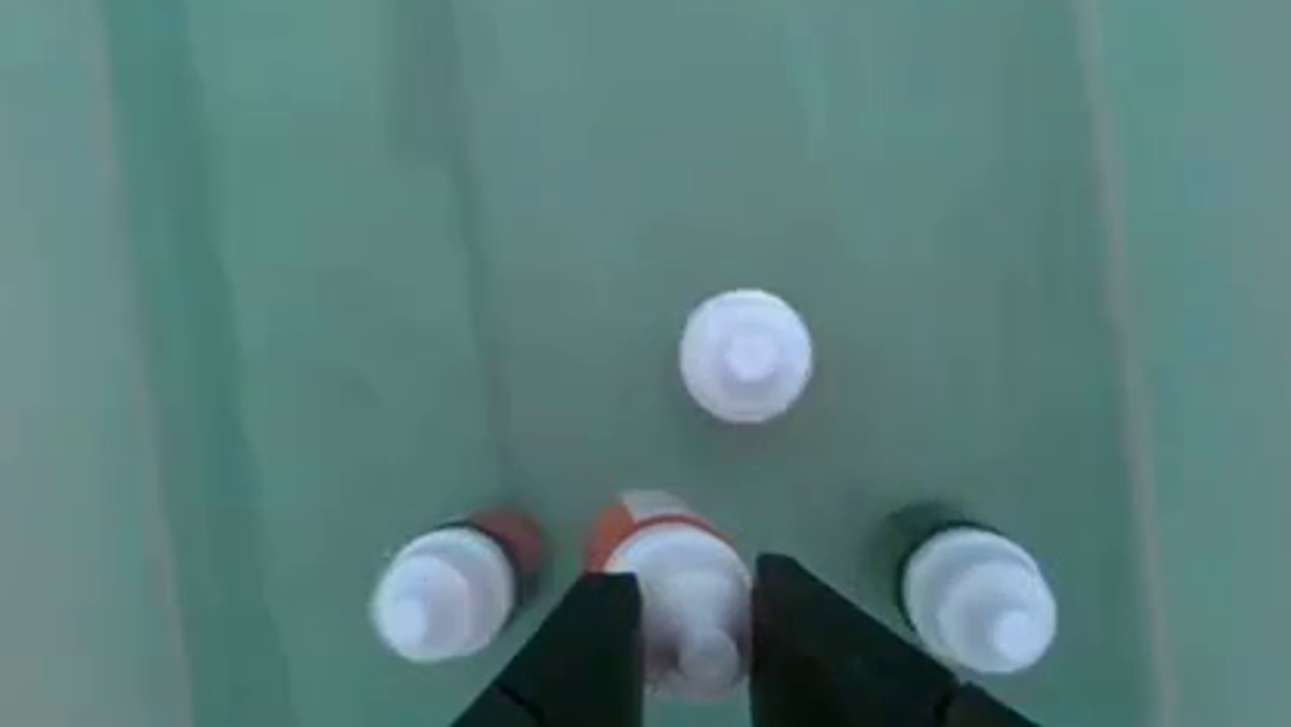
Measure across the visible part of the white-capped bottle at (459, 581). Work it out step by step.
Real span ≈ 1.6 cm
Opposite edges: (417, 539), (503, 625)
Span in pixels = √((503 - 417)² + (625 - 539)²) = 122 px
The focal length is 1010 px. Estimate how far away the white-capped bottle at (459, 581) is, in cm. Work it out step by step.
Depth = focal length · real span / span in pixels = 1010 · 1.6 / 122 = 13.2 cm
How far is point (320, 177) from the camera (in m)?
0.172
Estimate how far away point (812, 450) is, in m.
0.161
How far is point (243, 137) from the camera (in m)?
0.174
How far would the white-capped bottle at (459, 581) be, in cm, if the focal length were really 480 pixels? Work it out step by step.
Depth = focal length · real span / span in pixels = 480 · 1.6 / 122 = 6.3 cm
